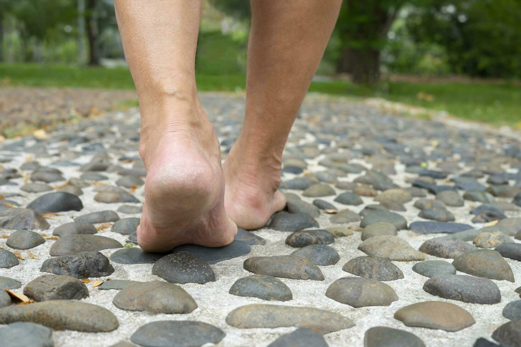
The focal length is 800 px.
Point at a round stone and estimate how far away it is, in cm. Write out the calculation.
Pixel: (361, 292)
Endpoints: (327, 289), (397, 296)
Span in the image = √((397 - 327)² + (296 - 289)²) = 70 px
True span ≈ 6.3 cm
Distance from the camera = focal length × true span / span in the image = 800 × 6.3 / 70 = 72.0 cm
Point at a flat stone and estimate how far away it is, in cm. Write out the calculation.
Pixel: (286, 318)
Endpoints: (228, 314), (352, 321)
Span in the image = √((352 - 228)² + (321 - 314)²) = 124 px
True span ≈ 10.3 cm
Distance from the camera = focal length × true span / span in the image = 800 × 10.3 / 124 = 66.5 cm
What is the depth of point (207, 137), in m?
0.77
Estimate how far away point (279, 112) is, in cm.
90.9
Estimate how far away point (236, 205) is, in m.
0.94
